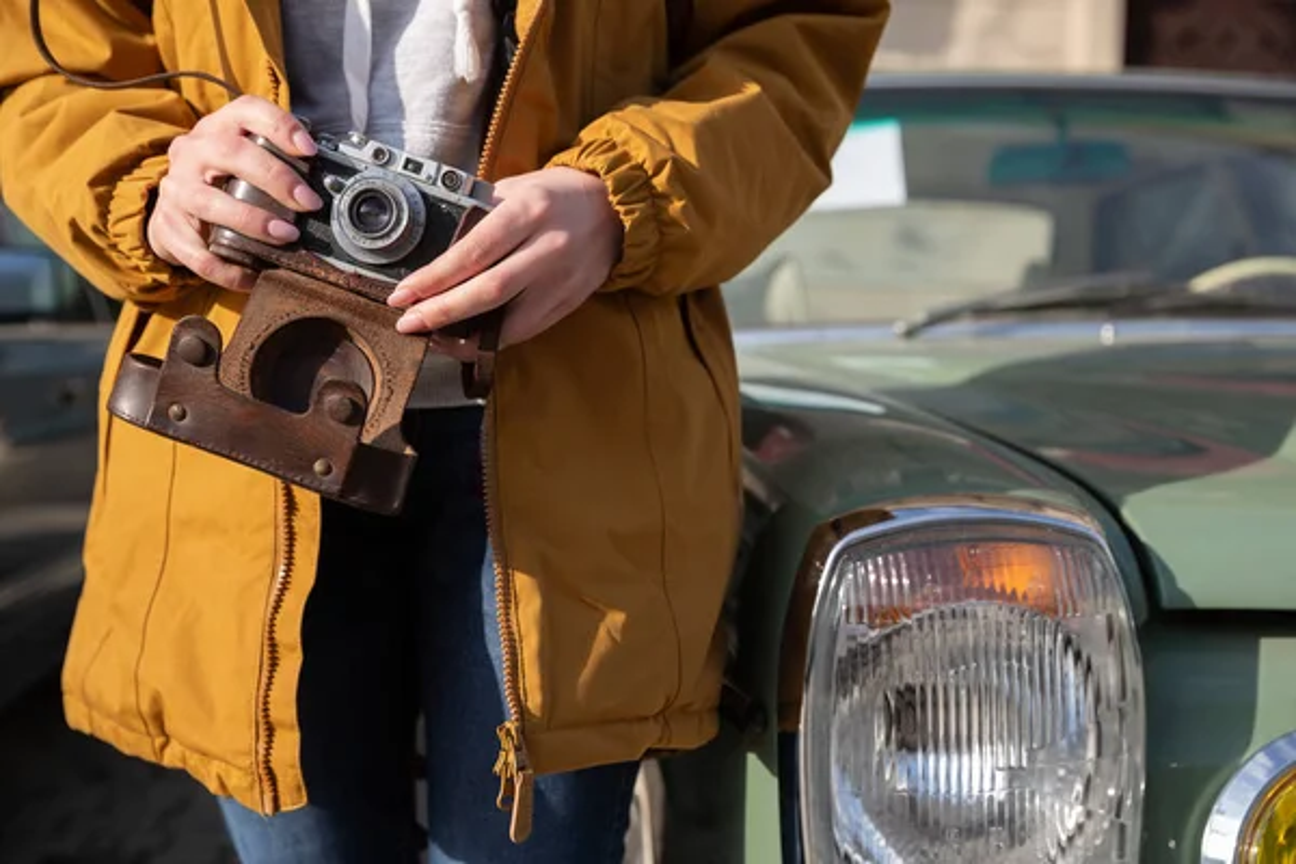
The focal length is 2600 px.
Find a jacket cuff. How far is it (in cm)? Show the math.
Position in the image: (625, 204)
Edge pixels: (597, 139), (649, 281)
Size in the image = √((649 - 597)² + (281 - 139)²) = 151 px
Real size ≈ 7.3 cm
Depth = focal length · real size / size in the image = 2600 · 7.3 / 151 = 125.7 cm
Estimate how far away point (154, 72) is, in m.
1.343
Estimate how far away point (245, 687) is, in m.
1.265
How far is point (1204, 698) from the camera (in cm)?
136.5
